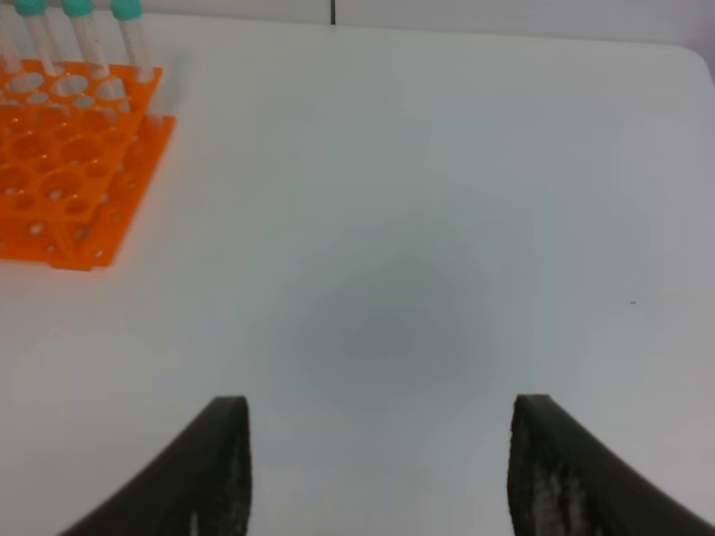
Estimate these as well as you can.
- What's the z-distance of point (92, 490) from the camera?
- 35.8 cm
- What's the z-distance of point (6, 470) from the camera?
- 36.4 cm
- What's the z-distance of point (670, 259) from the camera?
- 46.4 cm
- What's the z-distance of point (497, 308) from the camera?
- 43.5 cm
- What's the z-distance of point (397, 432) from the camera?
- 38.1 cm
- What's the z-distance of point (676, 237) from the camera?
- 47.7 cm
